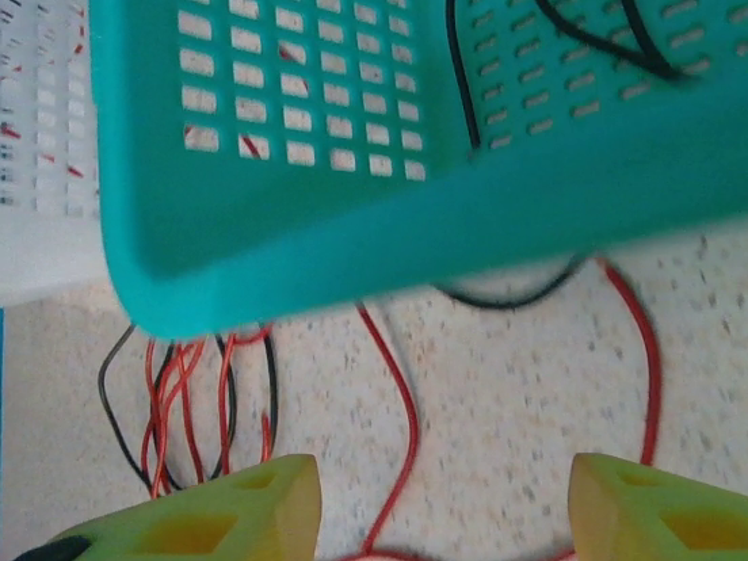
If I jog the gripper right, will it be heading toward the teal basket near (290, 164)? Yes or no?
no
If the white basket near (49, 176) were picked up and set down at the teal basket near (290, 164), which way would it have moved across the image: left or right?
right
For the white basket near (49, 176) to reach the teal basket near (290, 164), which depth direction relative to the camera is needed: farther or closer?
closer
